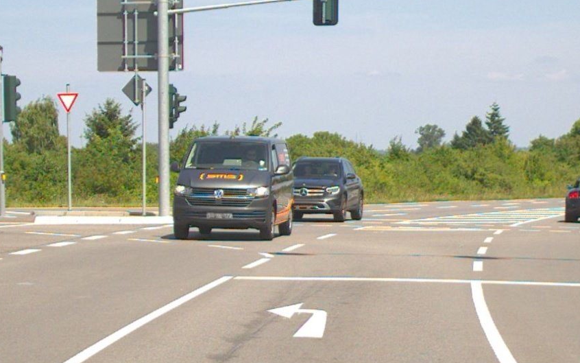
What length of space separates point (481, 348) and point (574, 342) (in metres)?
1.35

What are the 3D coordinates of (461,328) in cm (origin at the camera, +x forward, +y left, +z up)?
(2168, -159, -135)

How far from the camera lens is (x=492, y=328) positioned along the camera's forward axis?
21715mm

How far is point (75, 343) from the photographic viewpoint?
1949 cm

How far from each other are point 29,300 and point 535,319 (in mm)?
5712

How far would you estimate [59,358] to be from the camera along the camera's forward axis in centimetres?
1797

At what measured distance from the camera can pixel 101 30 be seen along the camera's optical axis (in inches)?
2386

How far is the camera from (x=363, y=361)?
1788 cm

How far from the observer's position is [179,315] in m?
23.0

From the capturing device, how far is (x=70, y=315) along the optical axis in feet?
75.3

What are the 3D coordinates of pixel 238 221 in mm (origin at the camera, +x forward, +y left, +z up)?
(44086, 965, -756)

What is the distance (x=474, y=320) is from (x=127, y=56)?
38046 millimetres

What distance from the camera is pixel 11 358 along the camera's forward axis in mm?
17935

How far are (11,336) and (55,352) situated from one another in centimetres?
169

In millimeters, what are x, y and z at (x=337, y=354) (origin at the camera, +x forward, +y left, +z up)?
(18587, -380, -1359)

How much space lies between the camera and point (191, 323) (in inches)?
863
